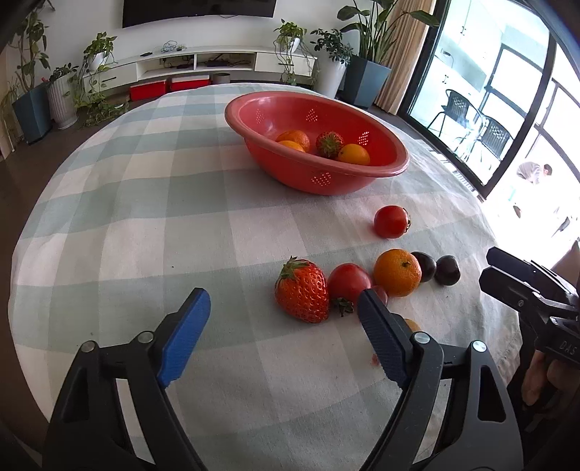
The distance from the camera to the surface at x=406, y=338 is 6.6 cm.
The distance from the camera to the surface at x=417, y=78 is 189.1 cm.
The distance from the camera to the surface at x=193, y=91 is 39.6 cm.
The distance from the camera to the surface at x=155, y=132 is 26.3 cm.
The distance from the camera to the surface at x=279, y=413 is 10.1 cm.
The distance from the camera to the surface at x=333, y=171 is 15.9 cm.
